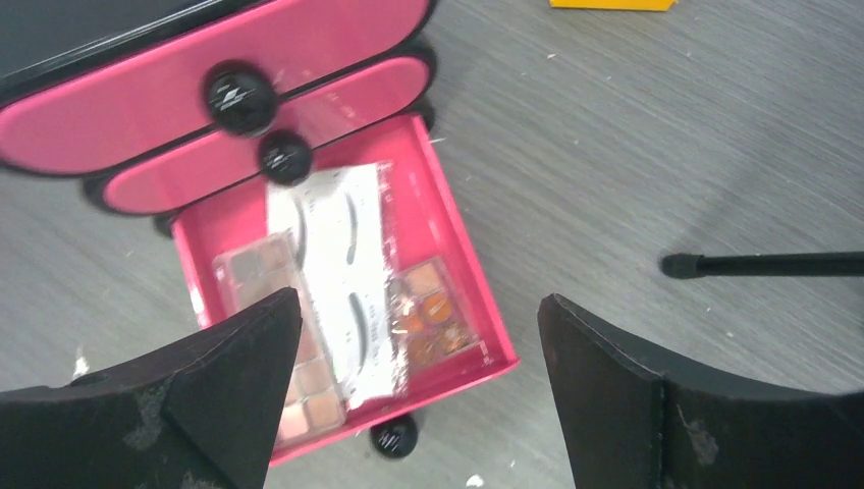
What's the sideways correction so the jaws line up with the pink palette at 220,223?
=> 13.8cm to the left
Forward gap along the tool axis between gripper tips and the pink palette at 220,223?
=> Around 12.6cm
